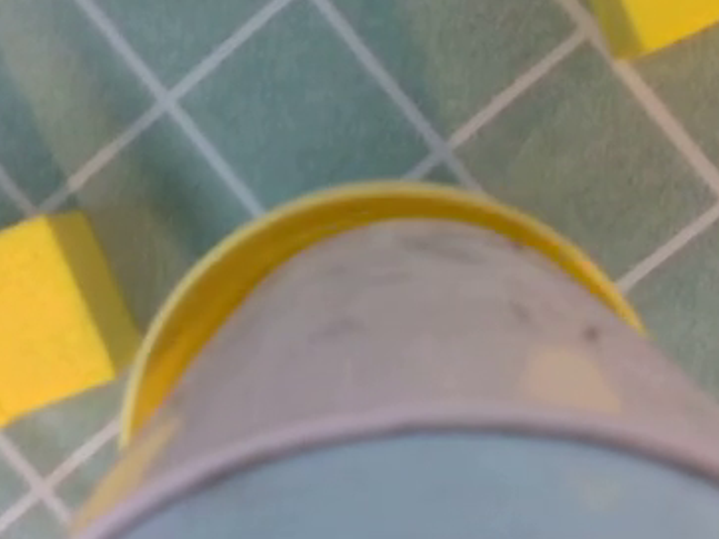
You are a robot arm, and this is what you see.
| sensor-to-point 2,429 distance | 26.6cm |
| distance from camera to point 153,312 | 26.4cm |
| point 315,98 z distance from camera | 25.8cm |
